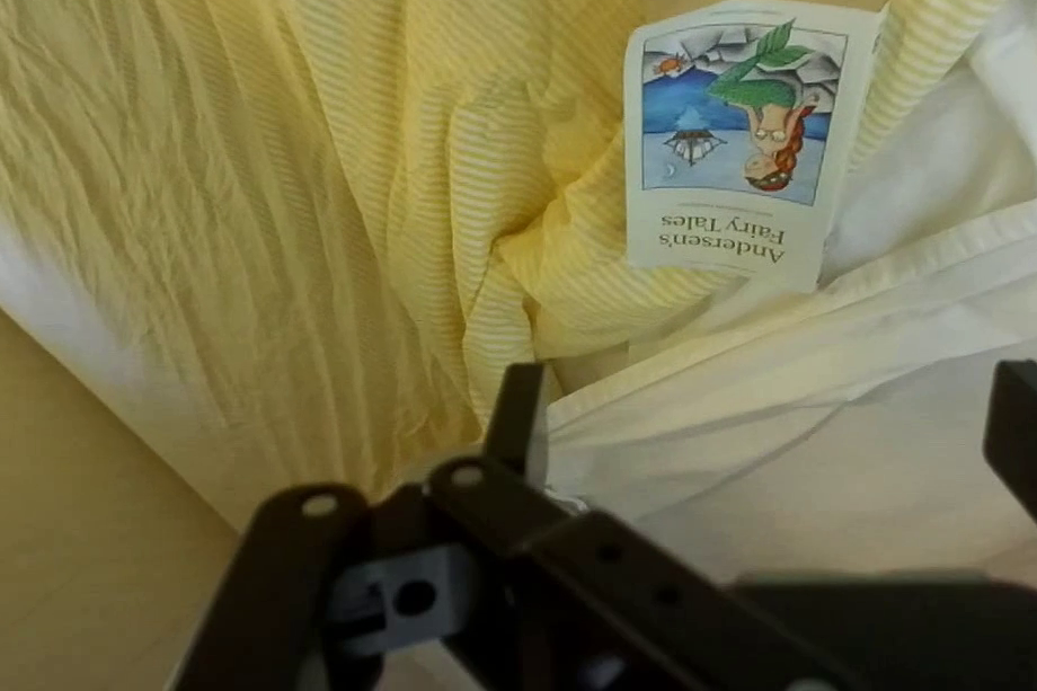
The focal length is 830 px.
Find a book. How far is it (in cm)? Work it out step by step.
Location: (751, 67)
Edges: (624, 93), (850, 149)
Size in pixels = √((850 - 624)² + (149 - 93)²) = 233 px
Real size ≈ 12.7 cm
Distance from the camera = focal length × real size / size in pixels = 830 × 12.7 / 233 = 45.2 cm
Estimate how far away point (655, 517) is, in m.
0.752
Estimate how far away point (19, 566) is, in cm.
128.1
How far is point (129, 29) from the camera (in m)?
0.822
